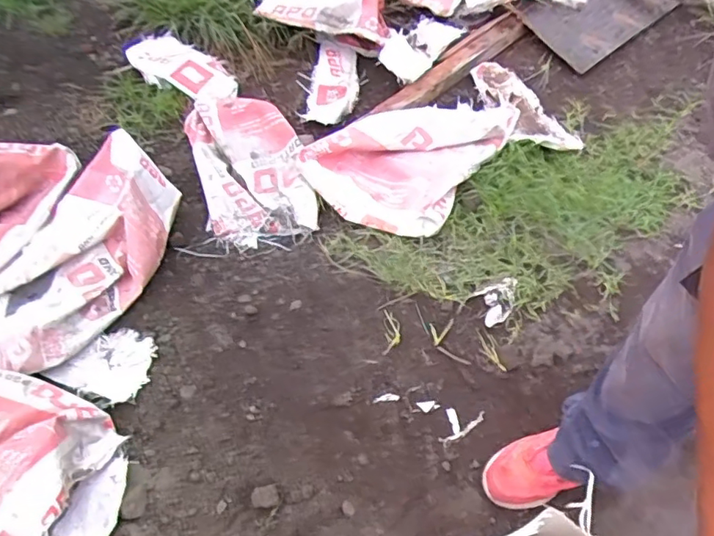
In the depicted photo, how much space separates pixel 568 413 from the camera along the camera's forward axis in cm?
87.0

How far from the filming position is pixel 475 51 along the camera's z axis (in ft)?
4.659

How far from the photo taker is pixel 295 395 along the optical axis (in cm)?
99.0

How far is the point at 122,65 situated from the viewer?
1378 mm

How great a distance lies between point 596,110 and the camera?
1.349 m

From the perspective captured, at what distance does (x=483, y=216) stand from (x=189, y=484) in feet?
2.604

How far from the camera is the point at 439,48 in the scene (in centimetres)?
143.0

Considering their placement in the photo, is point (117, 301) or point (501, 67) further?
point (501, 67)

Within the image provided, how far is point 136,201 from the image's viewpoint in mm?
1045

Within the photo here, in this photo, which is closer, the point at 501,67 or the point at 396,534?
the point at 396,534

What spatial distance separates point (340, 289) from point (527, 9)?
3.057ft

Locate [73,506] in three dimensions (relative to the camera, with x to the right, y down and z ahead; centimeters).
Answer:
(-44.7, 37.6, 85.9)

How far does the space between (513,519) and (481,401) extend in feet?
0.656

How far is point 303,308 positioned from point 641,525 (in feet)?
2.360

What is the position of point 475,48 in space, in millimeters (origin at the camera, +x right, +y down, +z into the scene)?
(310, -576, 1426)

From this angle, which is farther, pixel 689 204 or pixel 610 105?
pixel 610 105

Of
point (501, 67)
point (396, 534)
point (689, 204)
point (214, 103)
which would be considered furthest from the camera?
point (501, 67)

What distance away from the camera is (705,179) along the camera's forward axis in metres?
1.222

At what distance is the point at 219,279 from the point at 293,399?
0.304 m

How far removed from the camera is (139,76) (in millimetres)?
1361

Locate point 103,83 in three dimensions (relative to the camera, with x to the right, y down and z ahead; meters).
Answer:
(-0.630, -0.458, 1.350)

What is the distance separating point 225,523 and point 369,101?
98.6cm

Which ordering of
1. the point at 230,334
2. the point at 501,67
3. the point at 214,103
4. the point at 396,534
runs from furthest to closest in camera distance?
the point at 501,67 → the point at 214,103 → the point at 230,334 → the point at 396,534
